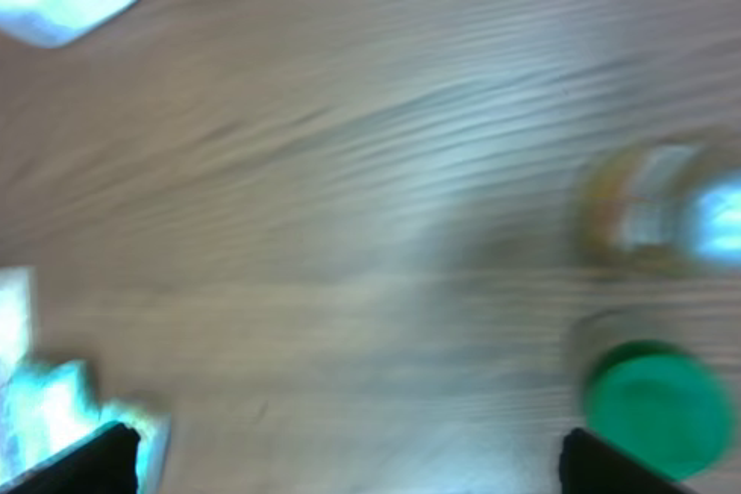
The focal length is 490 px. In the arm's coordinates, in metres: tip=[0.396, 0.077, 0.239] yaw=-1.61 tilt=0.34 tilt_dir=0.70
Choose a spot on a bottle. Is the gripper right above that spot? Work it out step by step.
Bottle: at (47, 23)
Where the gripper would land: (447, 259)
Offset right in the image ≈ -0.303 m
Offset up in the image ≈ 0.166 m
Image right, in the arm's axes = (cos(yaw), sin(yaw)) = (cos(-1.61), sin(-1.61)) = (-0.039, -0.999)
Image up, in the arm's axes = (-sin(yaw), cos(yaw)) = (0.999, -0.039)
Move = offset right · image right + offset up · image up = -0.303 · (-0.039, -0.999) + 0.166 · (0.999, -0.039) = (0.178, 0.296) m
New position = tip + move = (0.396, 0.077) + (0.178, 0.296) = (0.574, 0.373) m
Distance to move = √(0.178² + 0.296²) = 0.345 m
Lined up (within 0.02 m)? 0.345 ≥ 0.02, so no
